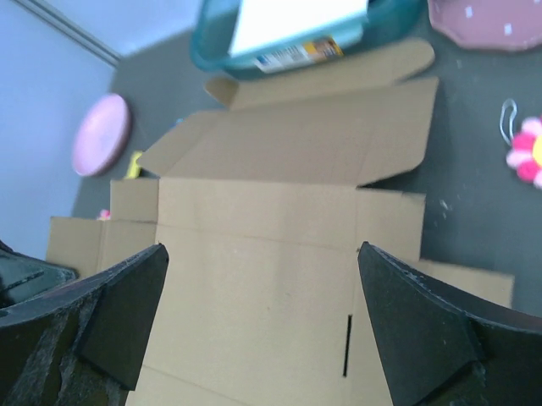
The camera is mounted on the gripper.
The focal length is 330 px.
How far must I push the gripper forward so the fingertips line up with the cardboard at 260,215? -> Around 15.5 cm to go.
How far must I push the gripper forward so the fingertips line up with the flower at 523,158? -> Around 13.8 cm to go.
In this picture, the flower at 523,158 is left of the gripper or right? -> My answer: right.
